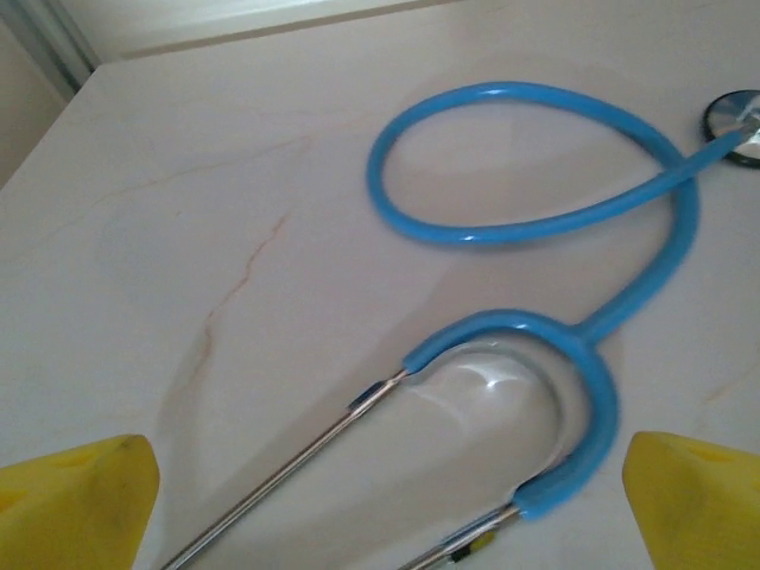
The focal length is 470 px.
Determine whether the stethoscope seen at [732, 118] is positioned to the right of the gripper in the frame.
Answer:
Yes
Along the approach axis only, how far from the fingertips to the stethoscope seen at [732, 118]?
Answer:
155mm
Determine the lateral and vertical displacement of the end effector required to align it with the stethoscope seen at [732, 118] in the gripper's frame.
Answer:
Right 158mm, up 49mm
